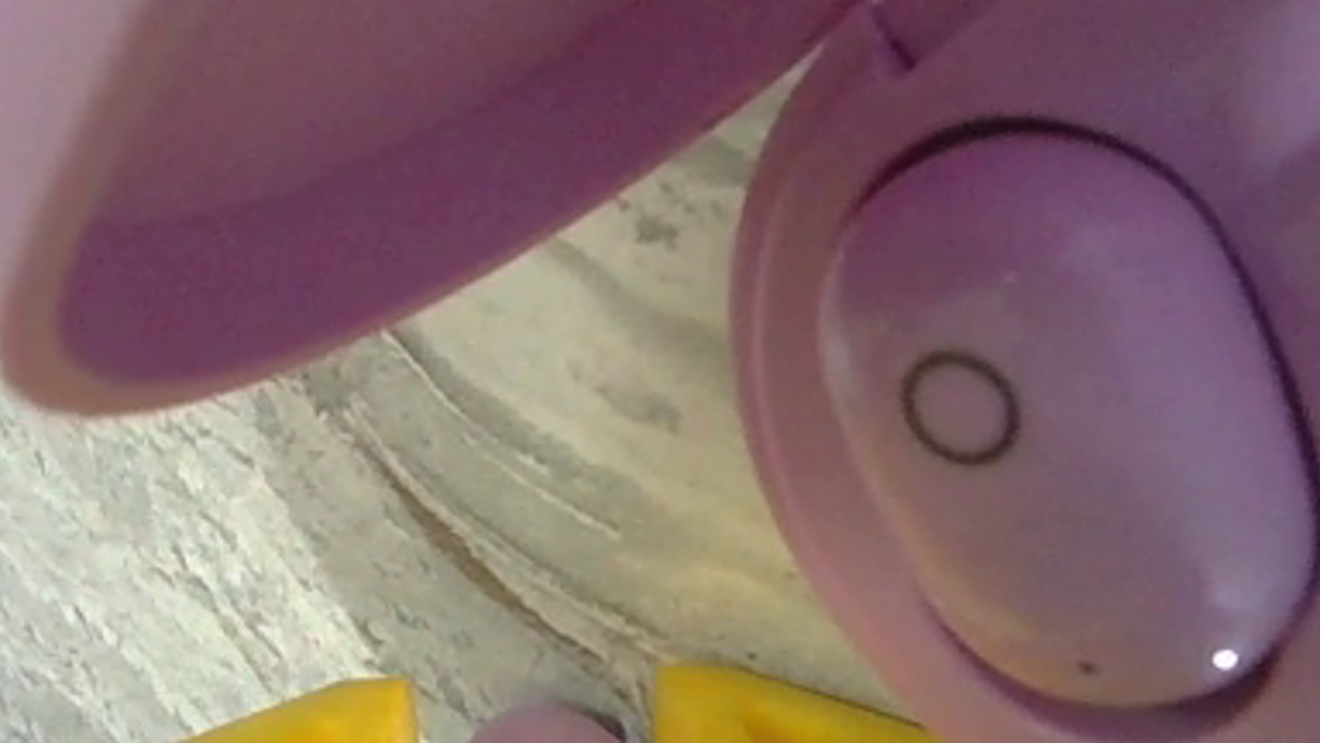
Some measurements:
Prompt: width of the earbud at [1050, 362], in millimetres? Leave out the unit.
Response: 14

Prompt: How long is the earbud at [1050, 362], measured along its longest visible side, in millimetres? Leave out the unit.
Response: 21

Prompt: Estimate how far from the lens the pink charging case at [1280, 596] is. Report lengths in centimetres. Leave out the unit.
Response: 5

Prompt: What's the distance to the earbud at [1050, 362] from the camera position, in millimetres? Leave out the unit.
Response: 45

